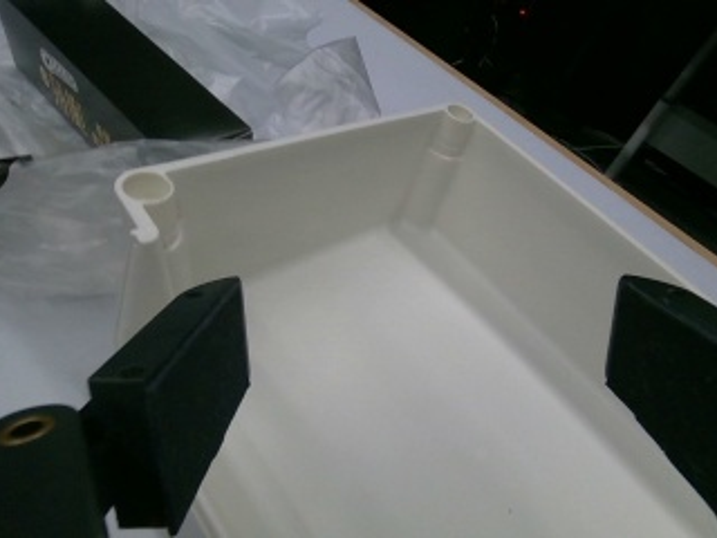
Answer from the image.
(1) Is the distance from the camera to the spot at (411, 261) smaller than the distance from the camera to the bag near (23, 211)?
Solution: no
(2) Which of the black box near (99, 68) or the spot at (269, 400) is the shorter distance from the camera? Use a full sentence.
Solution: Between the black box near (99, 68) and the spot at (269, 400), the one that comes first in depth is the spot at (269, 400).
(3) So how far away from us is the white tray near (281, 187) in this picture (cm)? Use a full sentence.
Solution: The range from the camera to the white tray near (281, 187) is 22.6 cm.
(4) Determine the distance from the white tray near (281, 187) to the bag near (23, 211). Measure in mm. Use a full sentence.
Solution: The direct distance between the white tray near (281, 187) and the bag near (23, 211) works out to 99 mm.
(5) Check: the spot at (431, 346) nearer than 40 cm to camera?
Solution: yes
